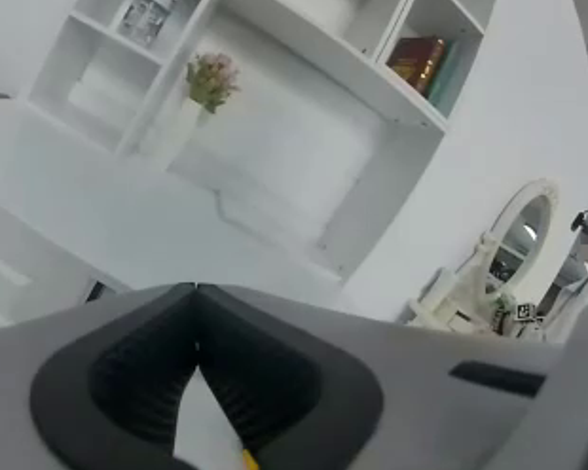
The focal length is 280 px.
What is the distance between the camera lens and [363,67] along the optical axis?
25.25 inches

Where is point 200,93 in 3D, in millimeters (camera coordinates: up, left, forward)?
(338, 215, 608)

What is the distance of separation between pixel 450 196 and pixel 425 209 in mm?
133

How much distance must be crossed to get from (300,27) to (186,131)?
0.390 metres

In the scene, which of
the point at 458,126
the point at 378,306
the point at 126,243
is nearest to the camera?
the point at 126,243

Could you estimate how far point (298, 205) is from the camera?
97.5cm

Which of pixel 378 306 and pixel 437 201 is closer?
pixel 437 201

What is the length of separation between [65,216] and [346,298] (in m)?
0.688

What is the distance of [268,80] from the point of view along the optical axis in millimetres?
770

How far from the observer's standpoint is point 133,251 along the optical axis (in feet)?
1.199

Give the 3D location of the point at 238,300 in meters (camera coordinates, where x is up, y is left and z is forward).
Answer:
(-0.024, 0.019, 0.104)

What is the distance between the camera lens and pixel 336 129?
35.53 inches

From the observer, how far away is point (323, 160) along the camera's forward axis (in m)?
0.932

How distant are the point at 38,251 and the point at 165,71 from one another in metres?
0.438

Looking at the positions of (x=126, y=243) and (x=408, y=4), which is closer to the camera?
(x=126, y=243)

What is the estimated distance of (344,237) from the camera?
94.9 cm

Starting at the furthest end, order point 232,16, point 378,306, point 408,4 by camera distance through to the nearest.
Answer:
point 378,306 > point 232,16 > point 408,4

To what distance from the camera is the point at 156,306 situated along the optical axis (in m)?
0.092

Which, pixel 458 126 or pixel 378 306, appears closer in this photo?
pixel 458 126

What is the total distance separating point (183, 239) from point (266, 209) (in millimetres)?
478

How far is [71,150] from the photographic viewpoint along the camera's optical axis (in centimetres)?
42.8

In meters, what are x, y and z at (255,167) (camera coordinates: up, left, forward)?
(0.205, 0.115, 0.875)

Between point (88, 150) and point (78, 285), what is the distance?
1.172 feet
